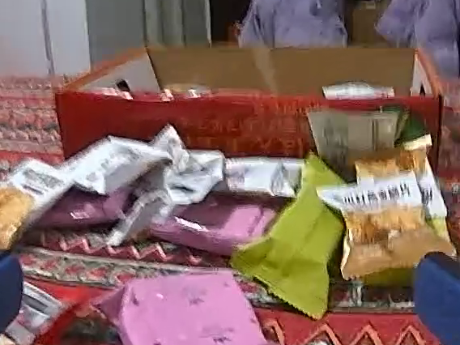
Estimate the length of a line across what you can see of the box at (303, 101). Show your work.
Real size ~ 32.0 cm
Edges: (56, 100), (441, 102)
Apparent size = sqrt((441 - 56)**2 + (102 - 100)**2) = 385 px
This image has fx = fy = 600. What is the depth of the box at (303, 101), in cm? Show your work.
Depth = focal length * real size / apparent size = 600 * 32.0 / 385 = 49.9 cm
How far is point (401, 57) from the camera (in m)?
0.65
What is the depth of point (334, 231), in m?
0.34
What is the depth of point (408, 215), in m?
0.32
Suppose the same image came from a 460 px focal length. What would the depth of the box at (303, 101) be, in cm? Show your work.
Depth = focal length * real size / apparent size = 460 * 32.0 / 385 = 38.2 cm
